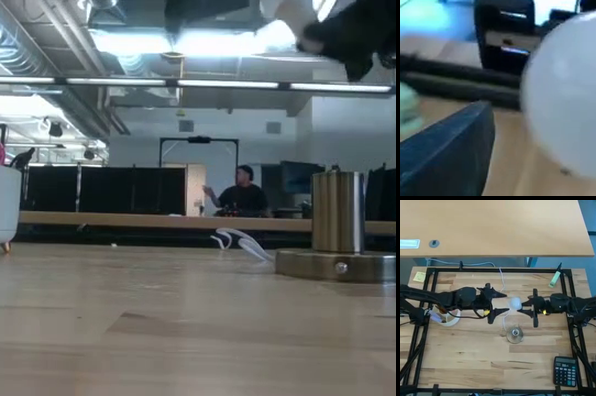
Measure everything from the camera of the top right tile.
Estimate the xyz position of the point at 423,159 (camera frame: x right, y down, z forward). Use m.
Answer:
(-0.013, 0.011, 0.076)

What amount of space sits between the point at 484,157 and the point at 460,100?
21.28 inches

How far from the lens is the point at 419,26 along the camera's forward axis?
2558mm

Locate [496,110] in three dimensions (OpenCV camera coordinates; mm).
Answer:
(1, 17, 620)

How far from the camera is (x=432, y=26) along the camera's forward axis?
2.56 metres

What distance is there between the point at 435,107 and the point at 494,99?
88 millimetres

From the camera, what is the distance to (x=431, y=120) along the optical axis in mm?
604

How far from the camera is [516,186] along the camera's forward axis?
0.49 meters

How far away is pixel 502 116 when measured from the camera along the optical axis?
1.984 ft

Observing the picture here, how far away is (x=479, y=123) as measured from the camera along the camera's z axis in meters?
0.10

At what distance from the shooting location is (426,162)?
0.07 metres

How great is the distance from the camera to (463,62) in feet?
2.40

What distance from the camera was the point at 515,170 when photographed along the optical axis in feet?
1.69

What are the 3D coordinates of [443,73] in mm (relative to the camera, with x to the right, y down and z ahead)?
(-87, -42, 683)
